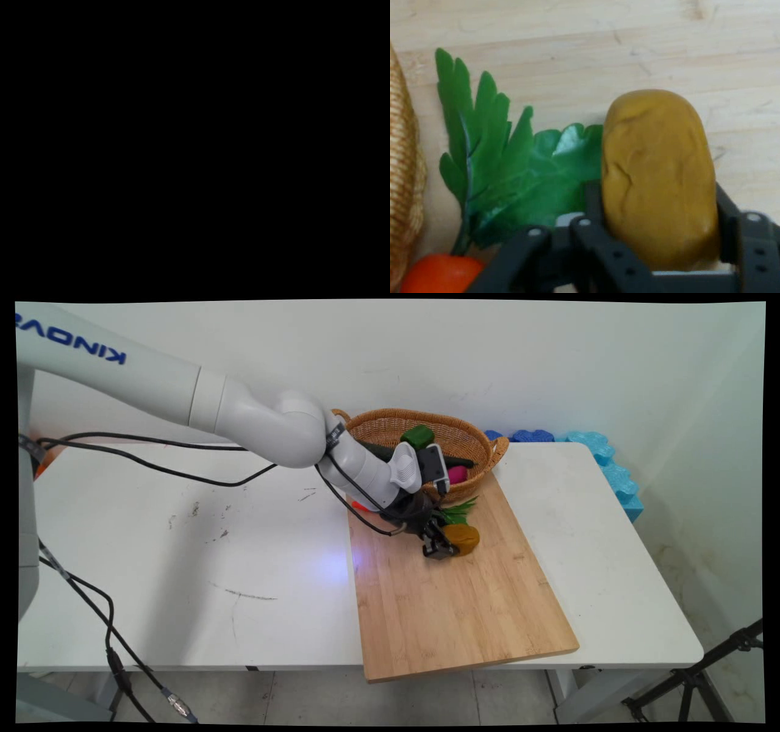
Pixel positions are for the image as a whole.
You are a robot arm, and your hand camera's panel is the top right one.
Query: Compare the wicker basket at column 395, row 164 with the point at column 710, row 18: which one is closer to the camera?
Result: the wicker basket at column 395, row 164
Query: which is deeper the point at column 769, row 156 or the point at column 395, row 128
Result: the point at column 769, row 156
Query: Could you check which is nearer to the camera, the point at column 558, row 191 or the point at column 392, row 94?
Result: the point at column 392, row 94
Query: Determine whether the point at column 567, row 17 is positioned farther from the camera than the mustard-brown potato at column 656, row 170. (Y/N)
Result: Y
